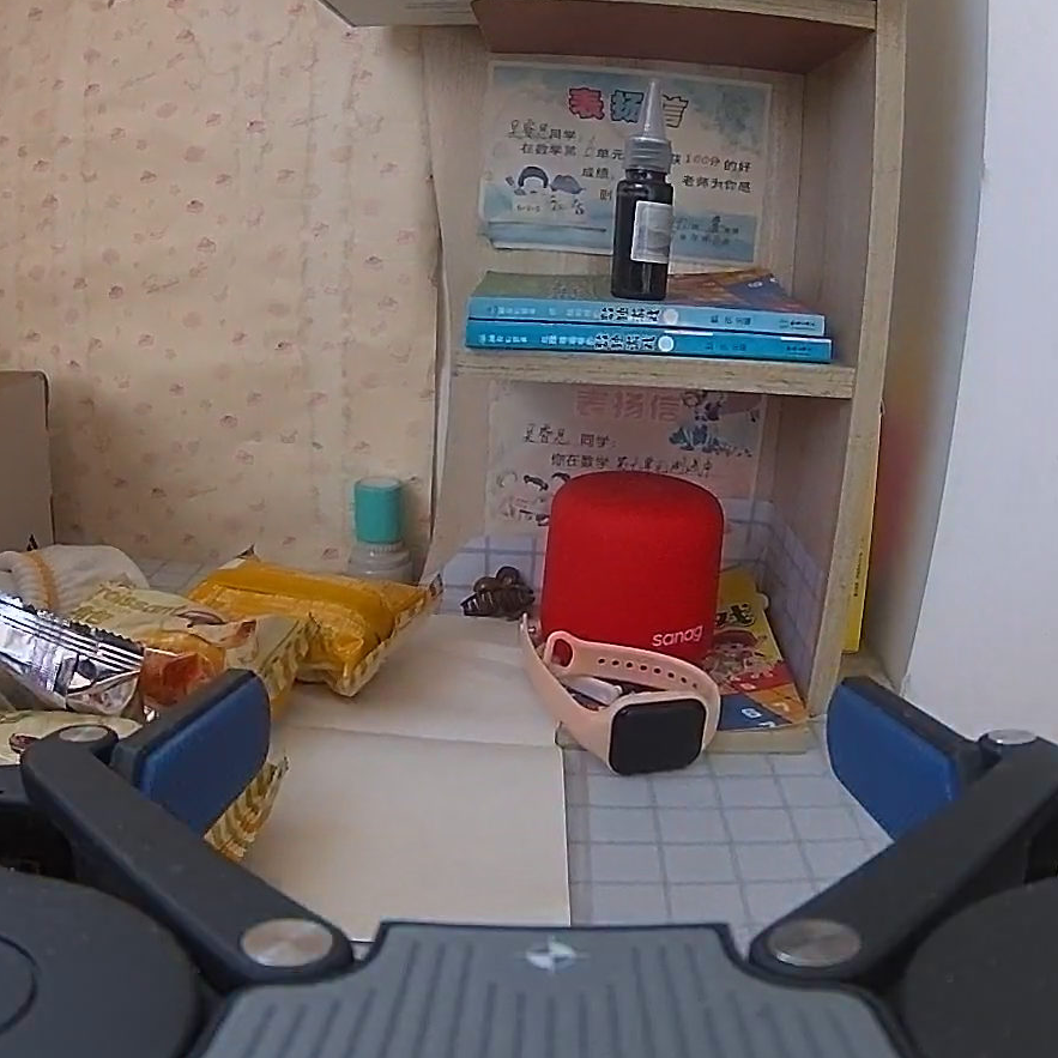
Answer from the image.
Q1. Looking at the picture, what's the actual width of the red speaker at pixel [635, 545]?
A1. 7.5 centimetres

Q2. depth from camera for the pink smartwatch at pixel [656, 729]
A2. 32.8 centimetres

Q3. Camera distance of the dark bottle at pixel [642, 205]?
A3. 35.5 centimetres

